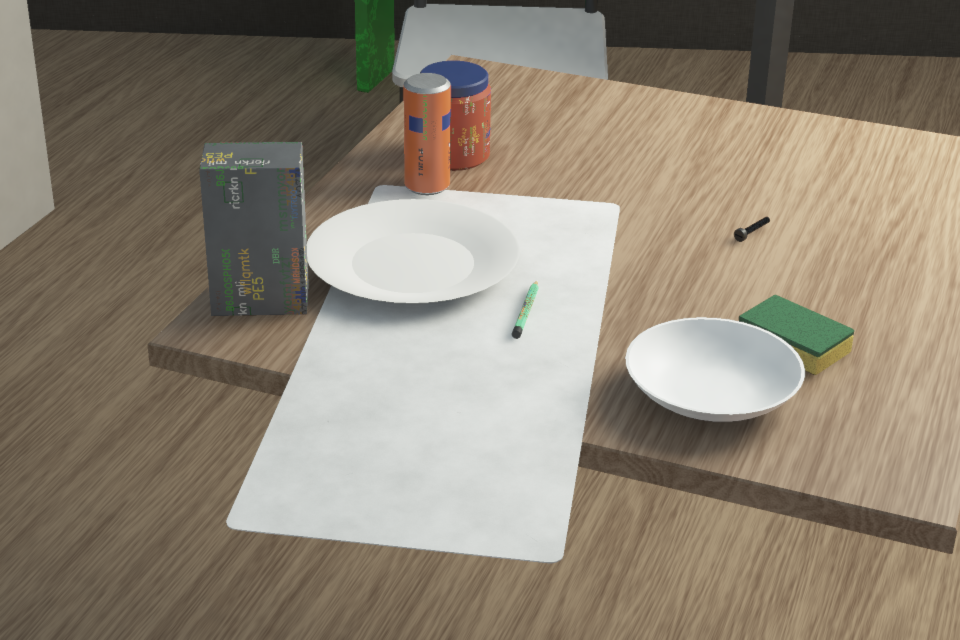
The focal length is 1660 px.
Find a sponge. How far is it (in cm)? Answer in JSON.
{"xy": [802, 331], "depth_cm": 163.4}
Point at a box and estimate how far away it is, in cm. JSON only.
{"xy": [255, 228], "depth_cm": 164.5}
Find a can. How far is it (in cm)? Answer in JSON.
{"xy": [427, 133], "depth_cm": 188.5}
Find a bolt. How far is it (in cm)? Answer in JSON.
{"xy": [743, 233], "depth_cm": 183.8}
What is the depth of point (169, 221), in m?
3.78
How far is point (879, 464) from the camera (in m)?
1.49
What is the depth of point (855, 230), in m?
1.88
